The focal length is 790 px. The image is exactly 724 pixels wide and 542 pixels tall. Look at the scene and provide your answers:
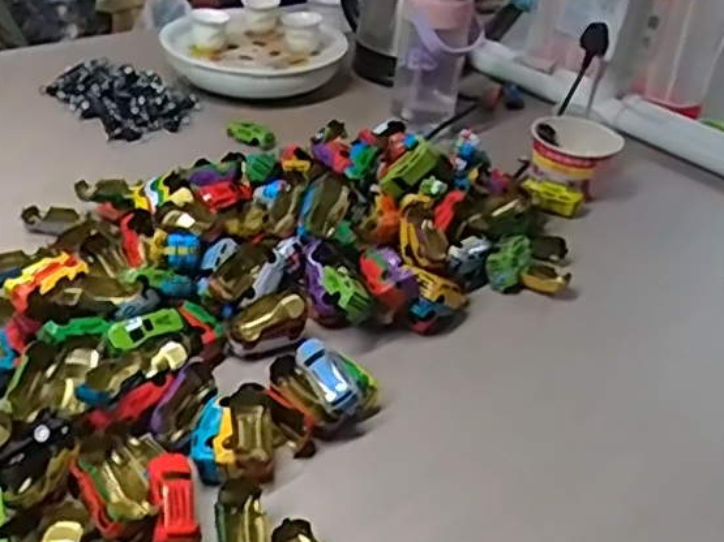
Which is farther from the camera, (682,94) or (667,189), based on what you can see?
(682,94)

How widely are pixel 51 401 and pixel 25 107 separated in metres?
0.551

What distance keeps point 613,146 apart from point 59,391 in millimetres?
620

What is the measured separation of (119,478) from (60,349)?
0.134 meters

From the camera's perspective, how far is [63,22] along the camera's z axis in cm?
224.3

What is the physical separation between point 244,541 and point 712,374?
1.529 ft

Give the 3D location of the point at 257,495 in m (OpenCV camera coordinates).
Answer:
(-0.065, 0.140, 0.490)

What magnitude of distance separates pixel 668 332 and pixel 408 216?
26.0 cm

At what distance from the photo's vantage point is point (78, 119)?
944 millimetres

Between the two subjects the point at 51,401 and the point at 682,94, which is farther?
the point at 682,94

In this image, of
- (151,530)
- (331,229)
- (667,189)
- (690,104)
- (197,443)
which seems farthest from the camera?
(690,104)

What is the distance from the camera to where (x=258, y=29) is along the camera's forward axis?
112.5 cm

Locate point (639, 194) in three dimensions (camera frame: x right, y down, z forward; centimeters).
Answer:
(30.0, -8.3, 86.6)

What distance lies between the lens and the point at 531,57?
1094 mm

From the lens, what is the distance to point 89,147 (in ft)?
2.979

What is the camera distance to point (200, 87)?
3.375 ft

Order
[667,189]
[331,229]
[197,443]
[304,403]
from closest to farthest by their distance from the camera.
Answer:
[197,443]
[304,403]
[331,229]
[667,189]

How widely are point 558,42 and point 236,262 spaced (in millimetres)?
639

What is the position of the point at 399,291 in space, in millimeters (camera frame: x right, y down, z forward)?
(30, 16, 637)

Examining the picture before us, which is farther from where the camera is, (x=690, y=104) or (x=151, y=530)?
(x=690, y=104)

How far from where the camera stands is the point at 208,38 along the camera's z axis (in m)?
1.030

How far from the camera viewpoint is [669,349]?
73.5 cm

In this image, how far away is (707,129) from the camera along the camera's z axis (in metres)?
0.907
